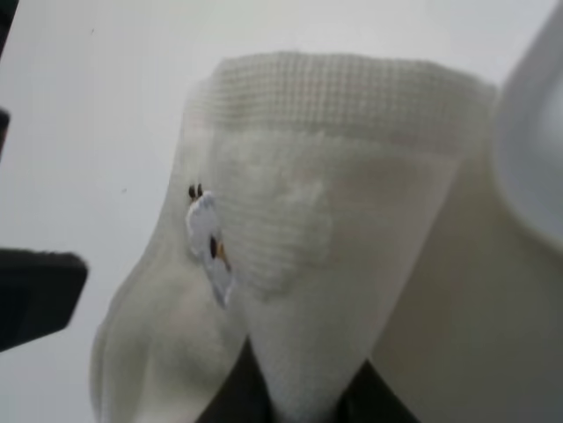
Q1. What's the range from the camera to point x=474, y=345, in mm? Answer in a sentence.
A1. Point x=474, y=345 appears at a camera distance of 164 mm.

Q2. Between point x=22, y=159 and point x=88, y=86, what's closest to the camera? Answer in a sentence.
A2. The nearer to the camera, of point x=22, y=159 and point x=88, y=86, is point x=88, y=86.

Q3. Could you check if point x=506, y=56 is closer to the camera than 400 mm?
A3. Yes.

Q4. Camera-to-point x=442, y=327 range, in mm? Answer in a sentence.
A4. The range from the camera to point x=442, y=327 is 171 mm.

Q5. point x=401, y=327 vs point x=95, y=75, which is further away
Answer in a sentence.
A5. When point x=401, y=327 and point x=95, y=75 are compared by camera distance, the farther is point x=95, y=75.

Q6. Distance, point x=506, y=56 to point x=401, y=327, in mm? Answer in a sentence.
A6. The 3D distance between point x=506, y=56 and point x=401, y=327 comes to 90 mm.

